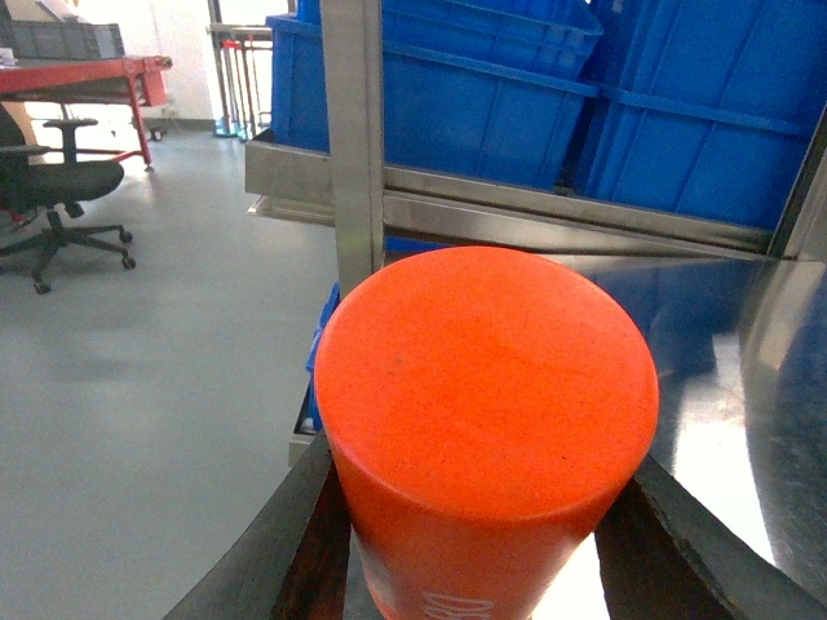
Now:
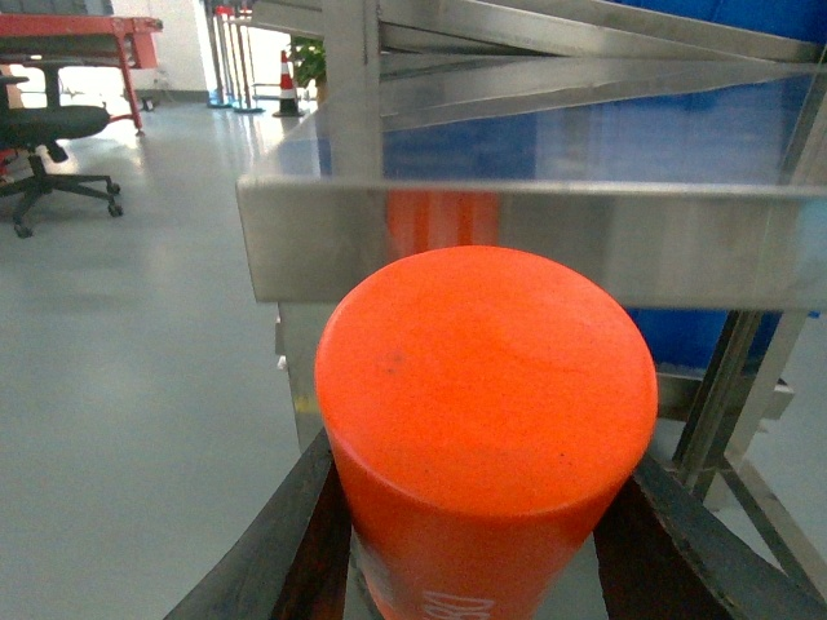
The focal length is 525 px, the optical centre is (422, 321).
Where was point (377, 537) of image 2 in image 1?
on the gripper
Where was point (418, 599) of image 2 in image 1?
on the gripper
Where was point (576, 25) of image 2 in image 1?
[555, 224]
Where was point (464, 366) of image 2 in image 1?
moved
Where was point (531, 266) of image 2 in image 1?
on the gripper
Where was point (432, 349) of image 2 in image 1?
moved
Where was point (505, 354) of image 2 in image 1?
moved
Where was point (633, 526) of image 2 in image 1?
on the gripper
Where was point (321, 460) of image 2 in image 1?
on the gripper
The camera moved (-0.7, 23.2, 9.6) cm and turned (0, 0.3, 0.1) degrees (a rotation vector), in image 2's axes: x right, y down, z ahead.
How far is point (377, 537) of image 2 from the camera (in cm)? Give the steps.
In image 1: it moves with the camera, so can't triangulate
Depth by eye ≈ 7.3 cm
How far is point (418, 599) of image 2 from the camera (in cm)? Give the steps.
In image 1: it moves with the camera, so can't triangulate
Depth by eye ≈ 7.9 cm
